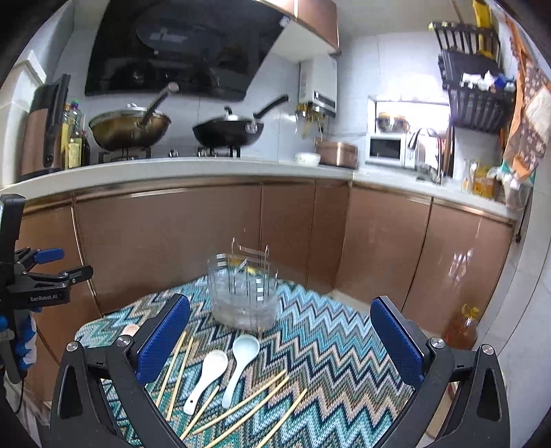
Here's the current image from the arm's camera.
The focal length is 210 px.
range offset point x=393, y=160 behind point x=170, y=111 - 48 centimeters
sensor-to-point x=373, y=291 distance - 109 centimeters
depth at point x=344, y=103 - 152 centimeters
